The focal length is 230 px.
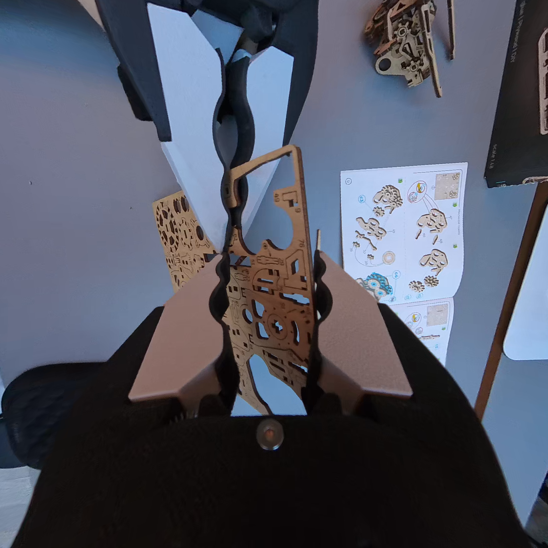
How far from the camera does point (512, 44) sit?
0.218 m

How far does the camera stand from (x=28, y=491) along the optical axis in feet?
3.438

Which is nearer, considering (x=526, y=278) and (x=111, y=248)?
(x=111, y=248)

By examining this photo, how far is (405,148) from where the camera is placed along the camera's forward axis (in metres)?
0.234

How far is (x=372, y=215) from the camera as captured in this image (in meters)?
0.245

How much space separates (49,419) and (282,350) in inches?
10.99

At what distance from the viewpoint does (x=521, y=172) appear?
217 millimetres

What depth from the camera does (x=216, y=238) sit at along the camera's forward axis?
0.132m

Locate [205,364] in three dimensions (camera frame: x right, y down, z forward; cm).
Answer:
(-2.1, 2.7, 6.9)

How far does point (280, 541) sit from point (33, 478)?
42.3 cm

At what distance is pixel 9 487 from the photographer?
109.2 centimetres

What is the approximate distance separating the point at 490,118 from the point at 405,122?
0.093 metres

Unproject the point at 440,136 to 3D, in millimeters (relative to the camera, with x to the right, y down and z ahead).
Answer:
(171, -141, 235)

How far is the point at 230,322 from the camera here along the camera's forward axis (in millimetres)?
162

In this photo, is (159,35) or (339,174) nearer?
(159,35)

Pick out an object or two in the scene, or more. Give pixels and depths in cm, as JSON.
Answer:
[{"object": "dark box", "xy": [519, 89], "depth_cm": 21.4}, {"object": "wooden parts sheet", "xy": [273, 296], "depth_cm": 12.3}, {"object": "partly built wooden model", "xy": [406, 44], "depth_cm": 18.7}, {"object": "instruction booklet", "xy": [403, 237], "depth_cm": 25.3}]

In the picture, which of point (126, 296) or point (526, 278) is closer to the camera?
point (126, 296)

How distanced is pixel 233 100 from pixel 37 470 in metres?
0.433
